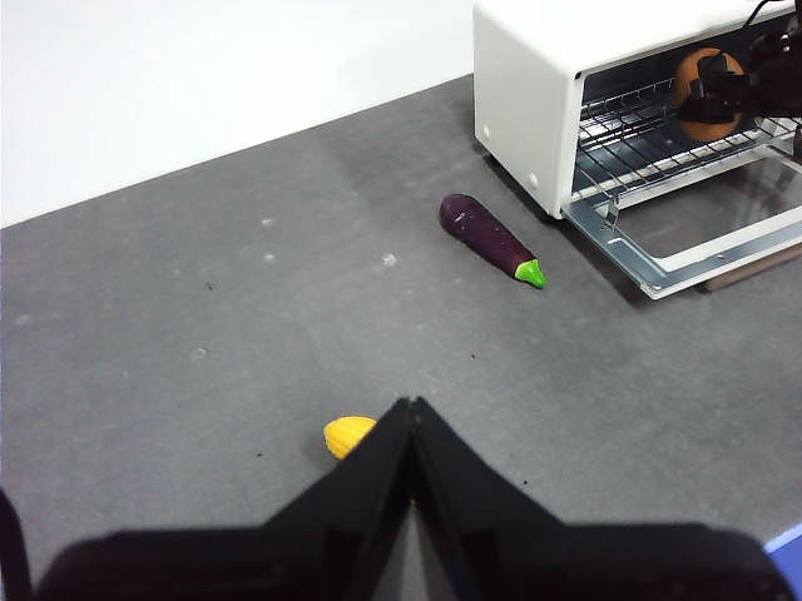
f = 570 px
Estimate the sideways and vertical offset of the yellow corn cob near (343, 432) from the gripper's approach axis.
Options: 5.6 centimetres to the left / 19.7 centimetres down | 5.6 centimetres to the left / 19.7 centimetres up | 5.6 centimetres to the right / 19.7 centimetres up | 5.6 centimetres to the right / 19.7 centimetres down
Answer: 5.6 centimetres to the left / 19.7 centimetres down
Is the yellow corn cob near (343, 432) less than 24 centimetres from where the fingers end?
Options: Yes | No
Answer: No
